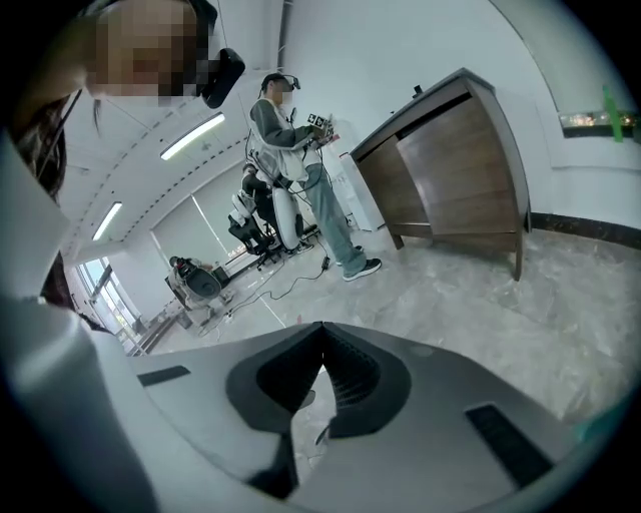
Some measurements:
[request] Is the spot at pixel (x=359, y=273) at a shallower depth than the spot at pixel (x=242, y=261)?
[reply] Yes.
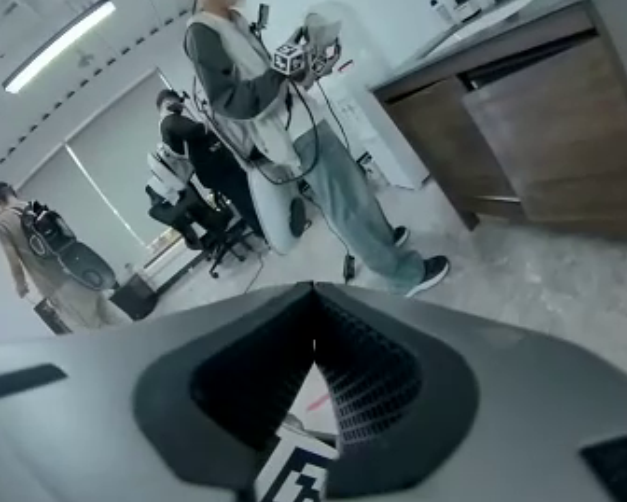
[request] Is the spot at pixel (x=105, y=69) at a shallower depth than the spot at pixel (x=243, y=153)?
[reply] No.
